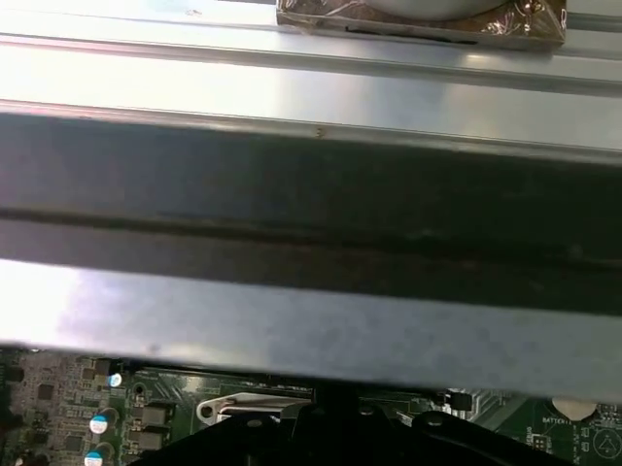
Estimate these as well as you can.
How far back from the lens is point (345, 47) (inches)?
I'd estimate 8.5 inches.
From the camera's point of view, is point (98, 447) more than 4 inches away?
yes
Is point (370, 396) farther from the camera than point (255, 448), or is it the other way around?
Point (370, 396) is more distant.
camera to point (589, 83) distance pls
Give it in inches.
Its depth is about 8.4 inches.
What's the distance to point (303, 48) from the camera position (inches)?
I'd estimate 8.5 inches.
Tell me the distance from the camera to point (96, 95). Give it in inches.
Roughly 8.5 inches.
